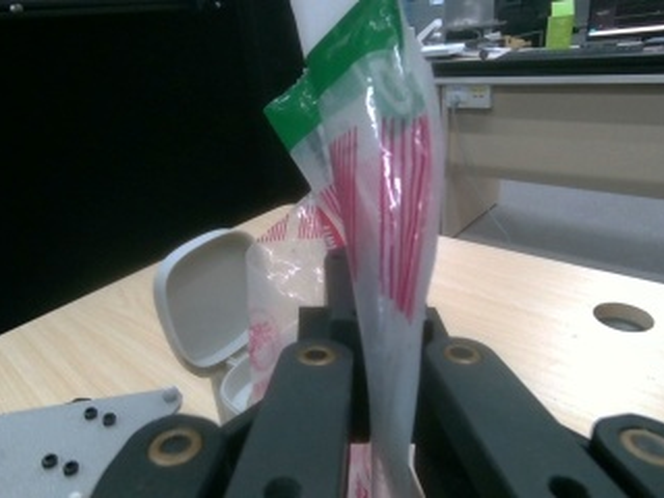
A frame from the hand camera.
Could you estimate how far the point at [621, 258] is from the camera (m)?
1.833 meters
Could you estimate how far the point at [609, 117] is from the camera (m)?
1.485 meters
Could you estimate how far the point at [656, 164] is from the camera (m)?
1.470 meters
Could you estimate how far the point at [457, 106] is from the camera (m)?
1.763 meters
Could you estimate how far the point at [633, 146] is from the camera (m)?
1.482 meters
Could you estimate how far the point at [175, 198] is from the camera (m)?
0.885 meters
